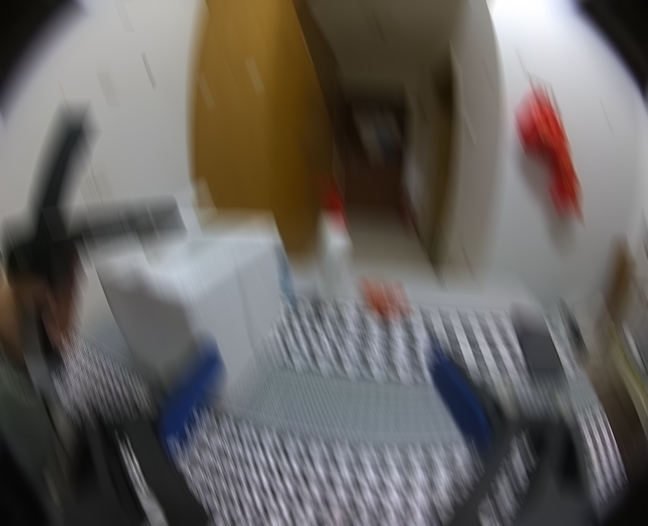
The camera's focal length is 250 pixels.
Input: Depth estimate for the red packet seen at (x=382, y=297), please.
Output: about 41.6 centimetres
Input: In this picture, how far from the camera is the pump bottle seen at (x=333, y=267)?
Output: about 37.4 centimetres
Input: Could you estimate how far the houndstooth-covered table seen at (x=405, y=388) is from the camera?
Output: about 27.1 centimetres
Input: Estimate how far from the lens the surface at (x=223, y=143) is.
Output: about 128.5 centimetres
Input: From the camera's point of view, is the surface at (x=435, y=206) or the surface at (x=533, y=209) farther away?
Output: the surface at (x=435, y=206)
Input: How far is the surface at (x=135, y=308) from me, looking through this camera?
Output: about 19.3 centimetres
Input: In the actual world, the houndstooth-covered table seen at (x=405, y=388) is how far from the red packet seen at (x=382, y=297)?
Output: about 17.7 centimetres
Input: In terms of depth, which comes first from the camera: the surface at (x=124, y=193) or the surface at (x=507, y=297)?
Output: the surface at (x=507, y=297)
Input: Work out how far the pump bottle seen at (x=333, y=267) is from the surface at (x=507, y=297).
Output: about 40.6 centimetres
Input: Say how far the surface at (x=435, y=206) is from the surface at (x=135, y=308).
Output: about 286.3 centimetres
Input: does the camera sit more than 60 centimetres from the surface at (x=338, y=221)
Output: nope
